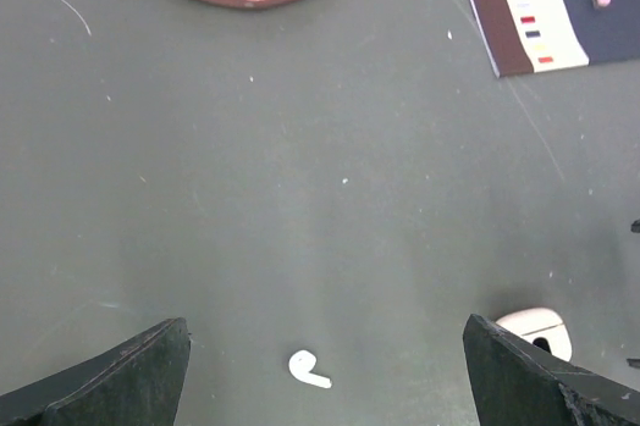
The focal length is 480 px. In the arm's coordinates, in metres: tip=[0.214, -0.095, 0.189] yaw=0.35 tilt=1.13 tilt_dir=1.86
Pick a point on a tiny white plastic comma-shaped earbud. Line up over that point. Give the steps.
Tiny white plastic comma-shaped earbud: pixel (303, 361)
Spot straight below the gripper: (295, 361)
Gap right in the image ≈ 0.005 m
Gap up in the image ≈ -0.001 m
Image right, in the arm's axes = (cos(yaw), sin(yaw)) = (cos(0.35), sin(0.35)) = (0.939, 0.343)
Image up, in the arm's axes = (-sin(yaw), cos(yaw)) = (-0.343, 0.939)
Move = gap right × image right + gap up × image up = 0.005 × (0.939, 0.343) + (-0.001) × (-0.343, 0.939) = (0.005, 0.001) m
Target = tip + move = (0.214, -0.095) + (0.005, 0.001) = (0.219, -0.094) m
Length of the move = √(0.005² + 0.001²) = 0.005 m
Lined up to begin with (within 0.02 m)? 0.005 < 0.02, so yes
